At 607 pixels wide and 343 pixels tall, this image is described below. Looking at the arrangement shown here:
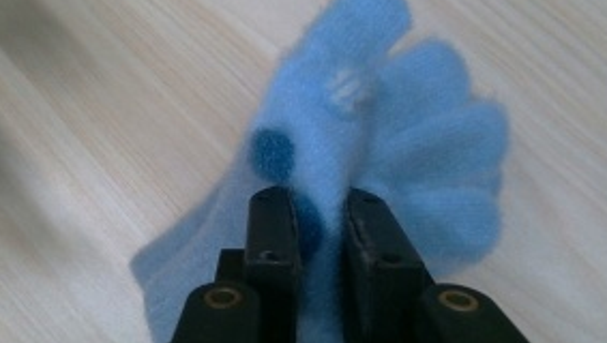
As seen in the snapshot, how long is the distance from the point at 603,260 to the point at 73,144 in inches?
7.95

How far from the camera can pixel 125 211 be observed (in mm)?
177

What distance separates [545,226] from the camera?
0.17 meters

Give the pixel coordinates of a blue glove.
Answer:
(380, 157)

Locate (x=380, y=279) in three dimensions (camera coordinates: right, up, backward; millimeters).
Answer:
(11, -16, -71)

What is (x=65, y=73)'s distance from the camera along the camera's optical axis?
190 mm

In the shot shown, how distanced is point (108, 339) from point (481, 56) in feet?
0.58

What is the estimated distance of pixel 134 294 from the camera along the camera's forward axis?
17.0 cm

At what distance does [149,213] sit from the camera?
176 millimetres

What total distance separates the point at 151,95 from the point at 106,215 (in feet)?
0.17

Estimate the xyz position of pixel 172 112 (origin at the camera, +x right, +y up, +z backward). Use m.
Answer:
(-0.053, 0.024, -0.185)

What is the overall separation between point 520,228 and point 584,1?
0.09 meters

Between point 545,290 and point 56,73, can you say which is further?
point 56,73

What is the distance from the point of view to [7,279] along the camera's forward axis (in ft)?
0.56

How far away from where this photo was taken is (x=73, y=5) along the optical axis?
196 millimetres

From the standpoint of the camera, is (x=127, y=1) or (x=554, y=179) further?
(x=127, y=1)

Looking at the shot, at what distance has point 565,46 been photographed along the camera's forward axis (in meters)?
0.18

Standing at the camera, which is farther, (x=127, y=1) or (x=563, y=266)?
(x=127, y=1)
